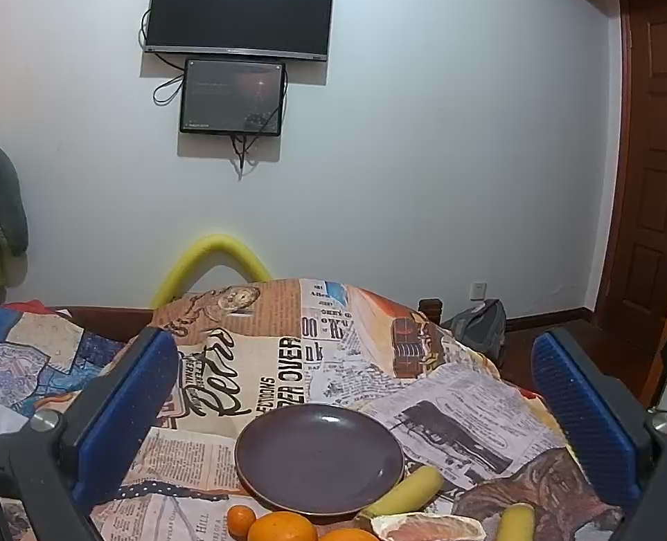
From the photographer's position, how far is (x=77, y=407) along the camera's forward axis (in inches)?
3.18

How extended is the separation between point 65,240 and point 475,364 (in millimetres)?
1604

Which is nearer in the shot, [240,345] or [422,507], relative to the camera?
[422,507]

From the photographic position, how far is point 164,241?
163.8 centimetres

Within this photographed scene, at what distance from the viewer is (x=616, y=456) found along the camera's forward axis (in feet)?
0.229

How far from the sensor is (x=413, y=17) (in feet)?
5.205

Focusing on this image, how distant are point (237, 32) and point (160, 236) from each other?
2.822ft

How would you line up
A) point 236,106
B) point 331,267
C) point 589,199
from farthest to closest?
point 589,199 → point 331,267 → point 236,106

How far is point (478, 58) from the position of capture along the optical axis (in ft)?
5.596

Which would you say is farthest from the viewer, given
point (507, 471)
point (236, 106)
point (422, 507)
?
point (236, 106)

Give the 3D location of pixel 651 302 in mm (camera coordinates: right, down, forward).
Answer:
(1668, 236, 1801)

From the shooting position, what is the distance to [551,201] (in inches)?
80.12

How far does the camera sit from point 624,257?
6.535 ft

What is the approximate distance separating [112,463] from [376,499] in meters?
0.390

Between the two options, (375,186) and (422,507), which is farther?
(375,186)

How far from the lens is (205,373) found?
67.0cm

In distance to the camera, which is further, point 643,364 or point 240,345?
point 643,364

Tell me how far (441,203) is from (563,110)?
88.8cm

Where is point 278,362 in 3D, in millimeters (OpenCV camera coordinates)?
(-98, 165, 744)

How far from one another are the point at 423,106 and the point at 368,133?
11.16 inches

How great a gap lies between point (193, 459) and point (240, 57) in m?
1.431

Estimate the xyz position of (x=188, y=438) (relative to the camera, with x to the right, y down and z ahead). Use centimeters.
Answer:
(-17.6, 20.9, 46.9)

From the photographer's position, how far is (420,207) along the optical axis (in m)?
1.859
